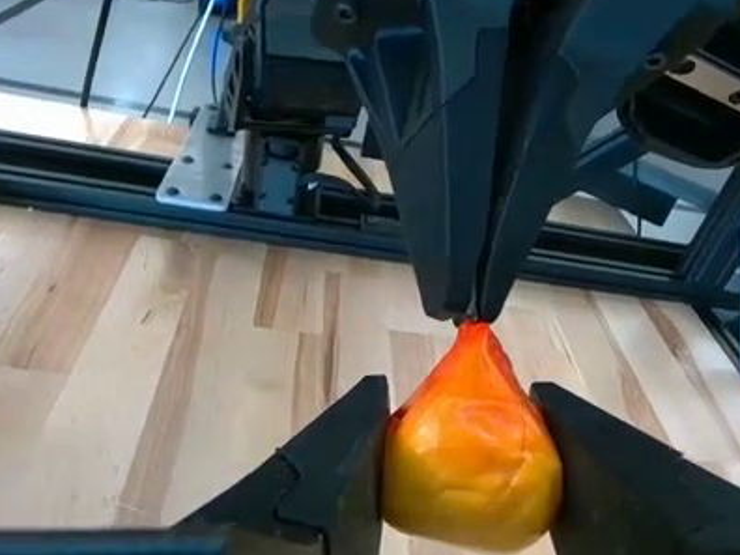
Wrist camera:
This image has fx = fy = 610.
[request] Quick one: depth of the orange fruit (centimetres)? Roughly is fine. Just the number.
[reply] 8
[request] Can the hand, opened 4 cm, get around the orange fruit?
[reply] Yes
[request] How long is the orange fruit please (centimetres)? Roughly is fine. Just the number.
[reply] 4
